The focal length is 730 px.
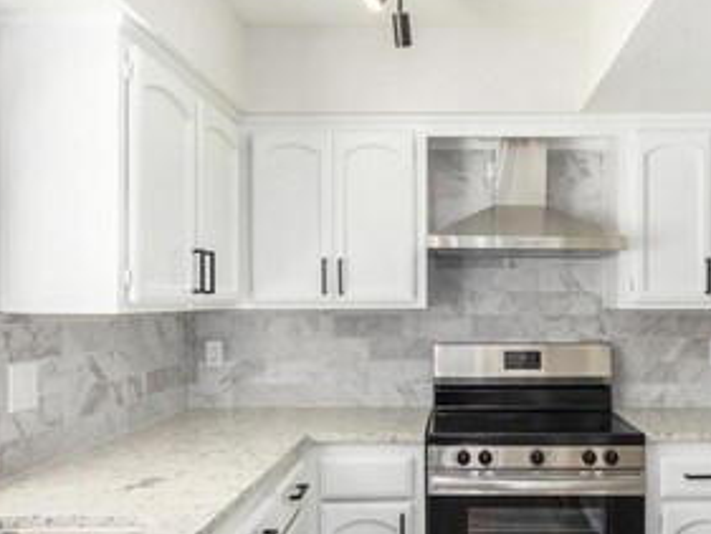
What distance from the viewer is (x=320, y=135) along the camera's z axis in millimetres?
2979

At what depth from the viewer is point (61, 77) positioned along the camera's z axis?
202 cm

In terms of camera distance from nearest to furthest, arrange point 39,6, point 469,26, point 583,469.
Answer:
point 39,6
point 583,469
point 469,26

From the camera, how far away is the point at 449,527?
2447 mm

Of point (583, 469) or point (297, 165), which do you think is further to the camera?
point (297, 165)

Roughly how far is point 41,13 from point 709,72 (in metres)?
1.95

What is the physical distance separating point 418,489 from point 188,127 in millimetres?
1438

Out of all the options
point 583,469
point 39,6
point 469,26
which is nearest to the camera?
point 39,6

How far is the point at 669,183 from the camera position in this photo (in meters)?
2.74

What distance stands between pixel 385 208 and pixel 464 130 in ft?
1.45

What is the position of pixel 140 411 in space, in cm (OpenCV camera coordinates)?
(-76, 53, 278)

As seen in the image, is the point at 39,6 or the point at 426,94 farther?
the point at 426,94

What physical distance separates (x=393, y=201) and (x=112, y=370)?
3.91 feet

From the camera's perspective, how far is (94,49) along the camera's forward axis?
2005mm

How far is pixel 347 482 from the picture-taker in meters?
2.57

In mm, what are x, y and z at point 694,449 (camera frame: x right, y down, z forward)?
(1210, 647, 2416)

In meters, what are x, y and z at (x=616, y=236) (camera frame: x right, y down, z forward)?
(0.99, -0.11, 2.64)

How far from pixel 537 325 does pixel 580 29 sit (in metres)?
1.21

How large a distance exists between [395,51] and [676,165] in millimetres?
1202

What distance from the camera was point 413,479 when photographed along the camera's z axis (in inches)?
100

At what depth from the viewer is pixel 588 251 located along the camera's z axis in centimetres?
281

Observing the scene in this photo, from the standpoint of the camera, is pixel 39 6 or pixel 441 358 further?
pixel 441 358

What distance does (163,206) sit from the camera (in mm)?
2223
